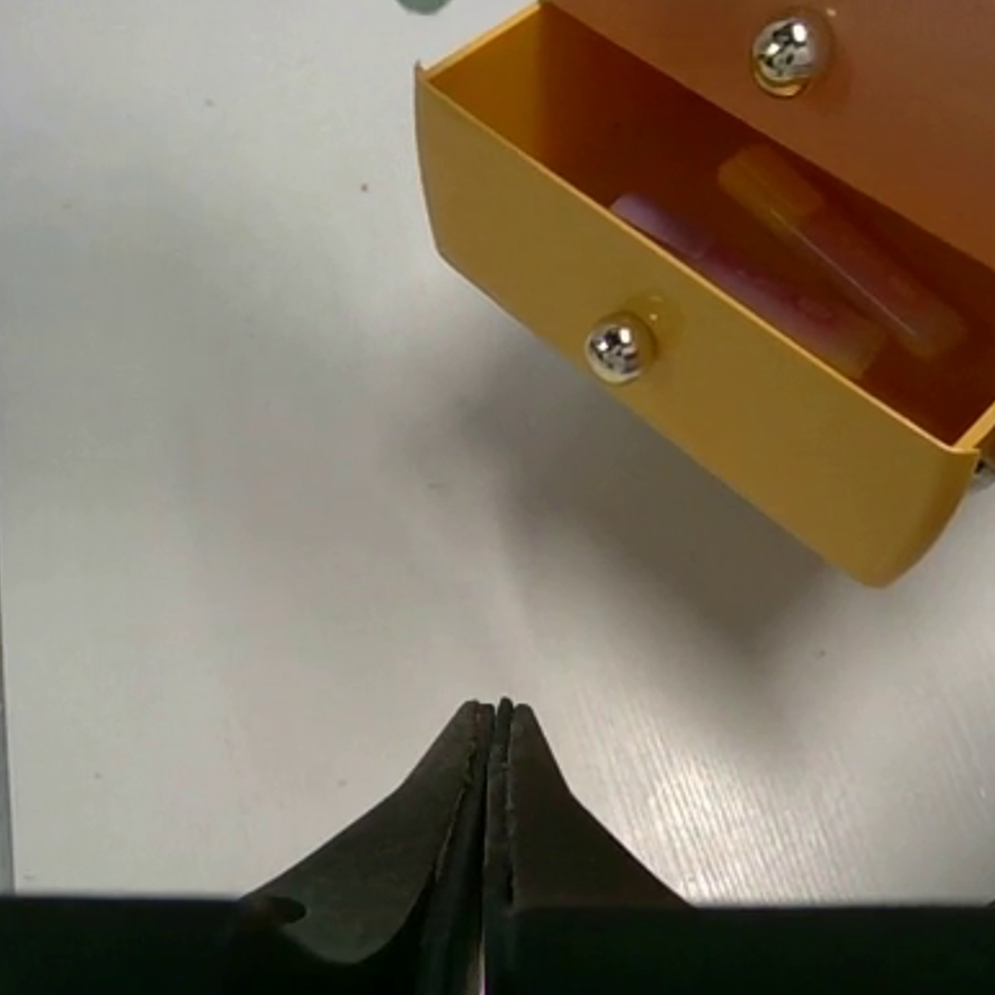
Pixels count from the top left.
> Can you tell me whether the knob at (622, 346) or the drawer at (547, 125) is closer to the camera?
knob
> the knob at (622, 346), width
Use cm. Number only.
2.2
